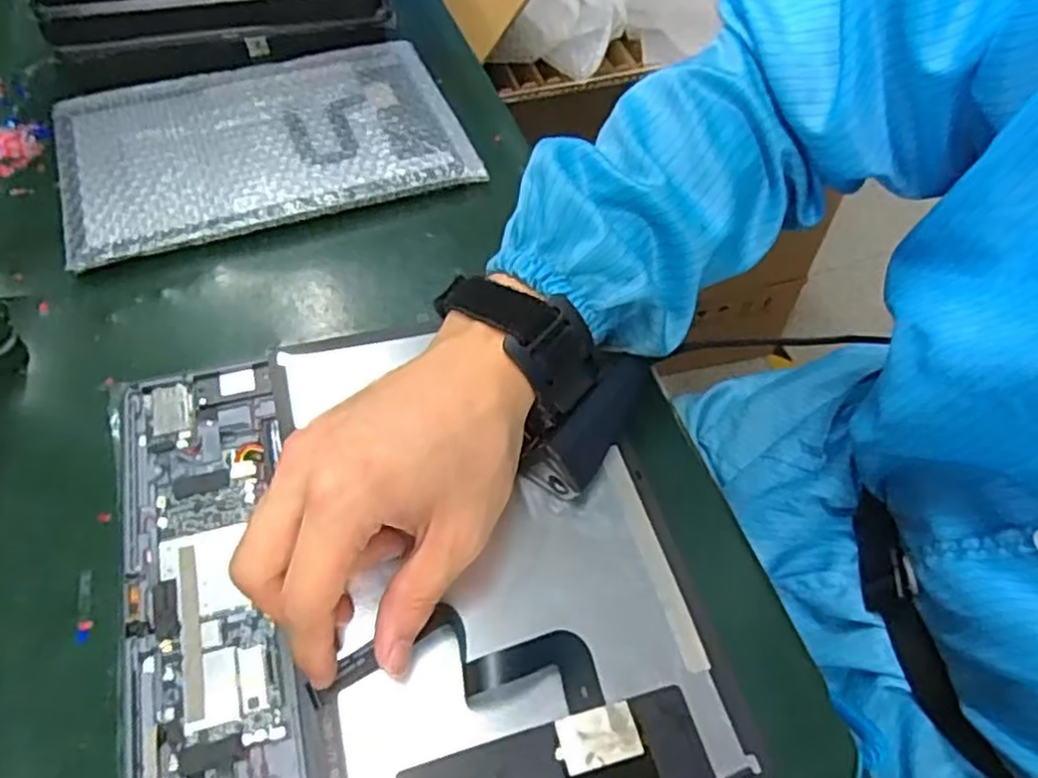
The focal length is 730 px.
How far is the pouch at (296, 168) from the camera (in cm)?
51.8
